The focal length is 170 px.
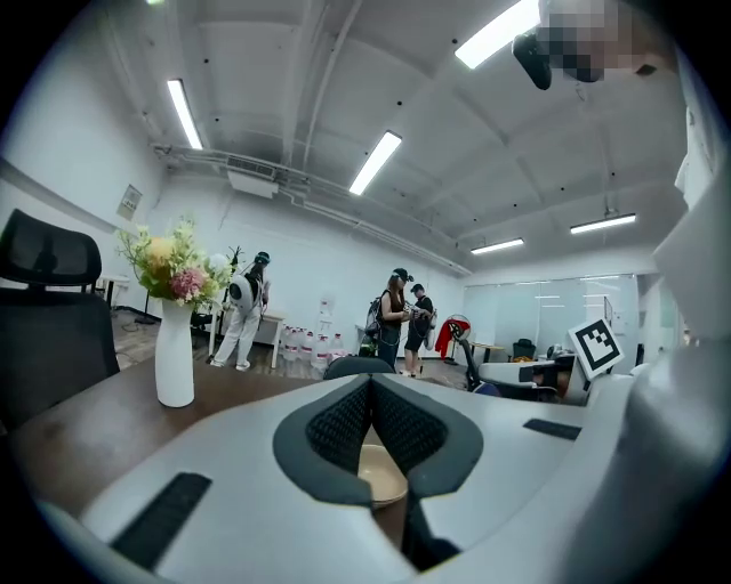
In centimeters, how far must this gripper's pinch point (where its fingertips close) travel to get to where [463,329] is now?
165.6

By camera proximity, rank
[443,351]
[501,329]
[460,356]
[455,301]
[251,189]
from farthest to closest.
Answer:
[455,301] → [460,356] → [501,329] → [251,189] → [443,351]

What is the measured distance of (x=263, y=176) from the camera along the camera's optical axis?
224.1cm

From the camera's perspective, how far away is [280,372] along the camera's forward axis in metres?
2.036

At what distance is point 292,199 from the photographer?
106.92 inches

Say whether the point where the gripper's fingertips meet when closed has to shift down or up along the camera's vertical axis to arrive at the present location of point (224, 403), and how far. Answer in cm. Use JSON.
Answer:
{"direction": "down", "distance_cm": 22.1}

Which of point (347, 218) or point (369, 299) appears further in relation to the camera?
point (369, 299)

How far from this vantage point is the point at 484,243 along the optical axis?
4.127 meters

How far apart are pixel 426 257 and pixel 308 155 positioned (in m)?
3.394

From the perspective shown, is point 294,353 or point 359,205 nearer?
point 294,353

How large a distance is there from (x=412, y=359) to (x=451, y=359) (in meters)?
2.296

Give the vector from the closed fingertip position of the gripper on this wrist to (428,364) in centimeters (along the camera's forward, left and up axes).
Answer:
(369.1, -147.8, -170.8)

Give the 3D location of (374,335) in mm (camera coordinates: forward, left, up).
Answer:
(1959, -88, -525)

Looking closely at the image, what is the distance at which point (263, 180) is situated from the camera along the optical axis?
2.318m

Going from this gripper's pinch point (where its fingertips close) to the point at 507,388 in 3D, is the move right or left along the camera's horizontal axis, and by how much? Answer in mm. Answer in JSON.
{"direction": "right", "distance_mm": 176}

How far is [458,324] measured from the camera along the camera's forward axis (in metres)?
1.481

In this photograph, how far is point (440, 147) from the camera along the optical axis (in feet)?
6.942

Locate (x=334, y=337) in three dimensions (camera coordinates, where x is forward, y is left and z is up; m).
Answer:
(3.175, 0.613, -0.880)

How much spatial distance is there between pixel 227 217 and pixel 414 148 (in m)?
3.498

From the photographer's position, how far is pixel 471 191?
110.93 inches

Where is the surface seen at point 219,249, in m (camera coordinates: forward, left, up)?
(2.518, 2.637, 0.750)

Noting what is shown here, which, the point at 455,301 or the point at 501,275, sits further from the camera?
the point at 455,301

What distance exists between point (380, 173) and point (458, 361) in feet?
15.867

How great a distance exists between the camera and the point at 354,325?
344.5 cm

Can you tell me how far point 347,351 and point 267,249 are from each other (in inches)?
95.31

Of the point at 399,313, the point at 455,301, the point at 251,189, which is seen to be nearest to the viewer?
the point at 399,313

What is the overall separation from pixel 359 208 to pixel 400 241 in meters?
1.145
